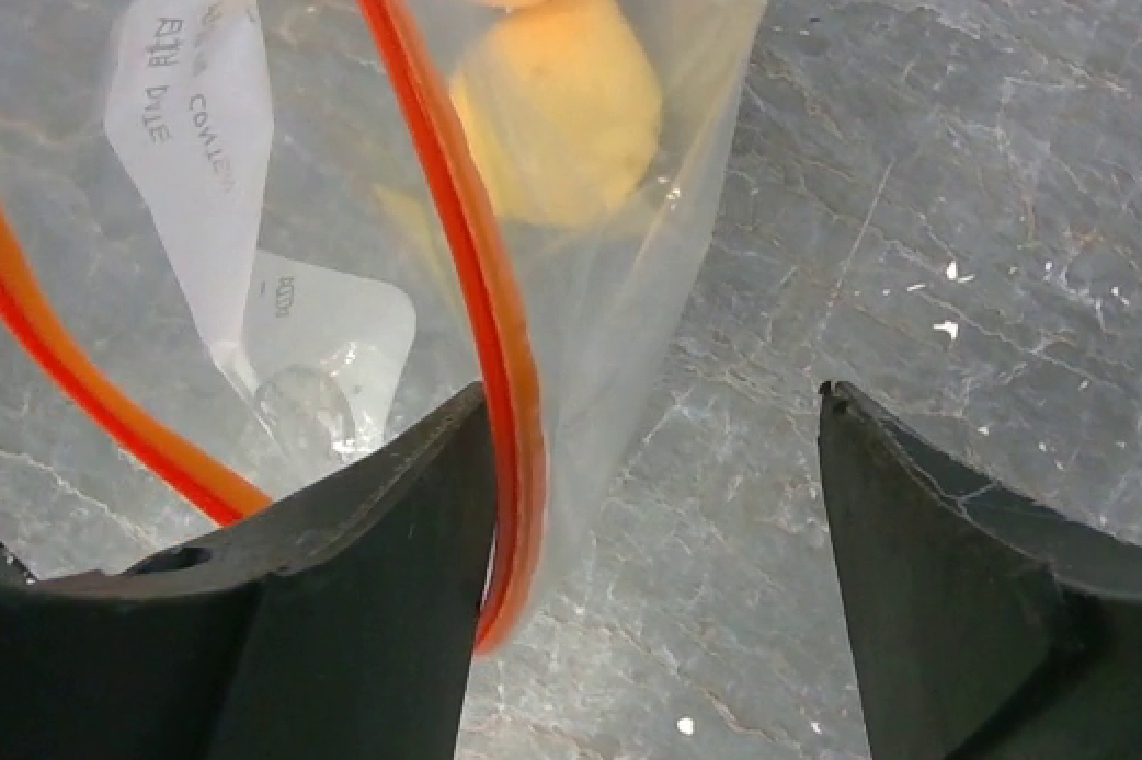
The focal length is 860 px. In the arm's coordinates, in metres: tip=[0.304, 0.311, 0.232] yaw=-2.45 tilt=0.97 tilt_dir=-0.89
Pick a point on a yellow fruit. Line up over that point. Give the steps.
Yellow fruit: at (555, 90)
Where the gripper would land: (660, 374)
Offset right in the image: about -0.043 m
Offset up in the image: about 0.120 m
Image right, in the arm's axes = (cos(yaw), sin(yaw)) = (cos(-2.45), sin(-2.45)) = (-0.770, -0.638)
Image up, in the arm's axes = (-sin(yaw), cos(yaw)) = (0.638, -0.770)
Move = offset right * image right + offset up * image up = -0.043 * (-0.770, -0.638) + 0.120 * (0.638, -0.770) = (0.110, -0.065) m
New position = tip + move = (0.304, 0.311) + (0.110, -0.065) = (0.414, 0.246) m
Length of the move = sqrt(0.110^2 + (-0.065)^2) = 0.128 m
Lined up already (within 0.02 m)? 0.128 >= 0.02, so no
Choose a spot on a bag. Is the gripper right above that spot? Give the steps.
Bag: at (356, 106)
Where the gripper would land: (660, 374)
Offset right in the image: about -0.132 m
Offset up in the image: about 0.117 m
Image right, in the arm's axes = (cos(yaw), sin(yaw)) = (cos(-2.45), sin(-2.45)) = (-0.770, -0.638)
Image up, in the arm's axes = (-sin(yaw), cos(yaw)) = (0.638, -0.770)
Move = offset right * image right + offset up * image up = -0.132 * (-0.770, -0.638) + 0.117 * (0.638, -0.770) = (0.176, -0.006) m
New position = tip + move = (0.304, 0.311) + (0.176, -0.006) = (0.480, 0.305) m
Length of the move = sqrt(0.176^2 + (-0.006)^2) = 0.176 m
Lined up (within 0.02 m)? 0.176 >= 0.02, so no
